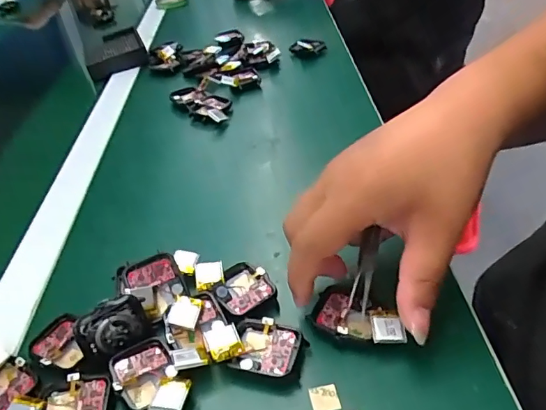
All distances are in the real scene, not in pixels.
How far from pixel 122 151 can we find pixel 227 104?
13.4 centimetres

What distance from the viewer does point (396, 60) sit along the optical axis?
3.541 feet

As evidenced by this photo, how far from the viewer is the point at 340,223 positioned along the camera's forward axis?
0.914 ft

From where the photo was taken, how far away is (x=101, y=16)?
38.97 inches

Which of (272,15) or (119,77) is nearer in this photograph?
(119,77)

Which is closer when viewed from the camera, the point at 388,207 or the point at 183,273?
the point at 388,207

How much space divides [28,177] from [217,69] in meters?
0.29

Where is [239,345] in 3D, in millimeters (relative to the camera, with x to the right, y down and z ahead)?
(-20, 83, 291)

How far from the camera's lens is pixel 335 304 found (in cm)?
31.7

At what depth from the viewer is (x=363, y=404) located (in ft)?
0.89

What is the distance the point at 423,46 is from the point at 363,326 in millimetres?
911

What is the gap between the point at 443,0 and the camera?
3.315 ft

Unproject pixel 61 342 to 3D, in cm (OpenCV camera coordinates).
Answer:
(-13.7, 8.9, 31.4)

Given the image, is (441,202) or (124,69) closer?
(441,202)

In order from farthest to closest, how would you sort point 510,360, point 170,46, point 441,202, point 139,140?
point 170,46 > point 139,140 > point 510,360 > point 441,202

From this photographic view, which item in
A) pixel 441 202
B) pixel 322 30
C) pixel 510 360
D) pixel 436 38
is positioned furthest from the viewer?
pixel 436 38

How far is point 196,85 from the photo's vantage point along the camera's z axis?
0.63 m

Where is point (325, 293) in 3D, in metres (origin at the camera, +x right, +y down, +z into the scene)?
(0.035, 0.058, 0.324)

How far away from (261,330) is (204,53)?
0.49 metres

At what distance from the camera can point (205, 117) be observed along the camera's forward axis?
21.79 inches

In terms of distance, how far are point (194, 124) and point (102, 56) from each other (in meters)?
0.28

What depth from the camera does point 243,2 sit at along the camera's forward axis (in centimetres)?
97.6

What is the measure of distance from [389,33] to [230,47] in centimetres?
43.6
